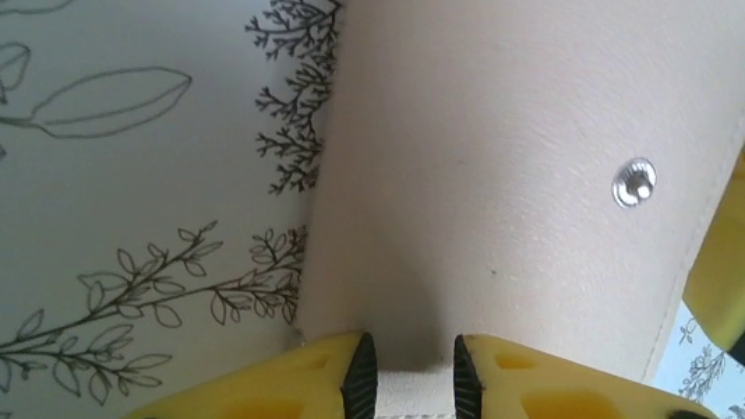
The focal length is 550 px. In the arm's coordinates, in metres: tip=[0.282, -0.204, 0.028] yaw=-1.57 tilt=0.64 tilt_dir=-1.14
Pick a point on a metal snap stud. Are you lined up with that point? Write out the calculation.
Metal snap stud: pixel (634, 182)
Going straight down, the gripper lands at: (414, 357)
Offset right in the picture ≈ 0.037 m
Offset up in the picture ≈ 0.028 m
Picture right, in the arm's axes = (cos(yaw), sin(yaw)) = (cos(-1.57), sin(-1.57)) = (0.001, -1.000)
Picture up, in the arm's axes = (-sin(yaw), cos(yaw)) = (1.000, 0.001)
Move = offset right · picture right + offset up · picture up = 0.037 · (0.001, -1.000) + 0.028 · (1.000, 0.001) = (0.028, -0.037) m
Target = tip + move = (0.282, -0.204) + (0.028, -0.037) = (0.310, -0.241) m
Distance to move = √(0.028² + (-0.037)²) = 0.046 m
Lined up (within 0.02 m)? 0.046 ≥ 0.02, so no
